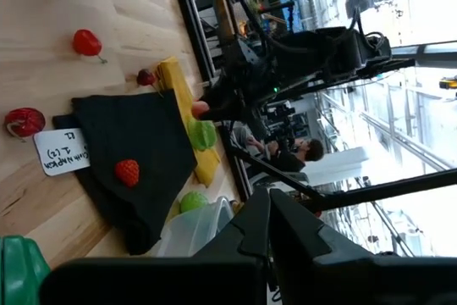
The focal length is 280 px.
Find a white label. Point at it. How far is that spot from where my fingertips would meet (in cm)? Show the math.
Where the fingertips would meet: at (273, 202), depth ≈ 11.0 cm
White label: at (63, 154), depth ≈ 22.5 cm
Forward = object depth - fingertip depth = 22.5 - 11.0 = 11.5 cm
Right of the fingertips ≈ -16.3 cm
Down from the fingertips ≈ -1.9 cm
Distance = sqrt(forward^2 + right^2 + down^2) = sqrt(11.5^2 + (-16.3)^2 + (-1.9)^2) = 20.0 cm
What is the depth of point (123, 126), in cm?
31.3
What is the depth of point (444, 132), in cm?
290.0
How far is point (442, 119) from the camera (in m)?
2.903
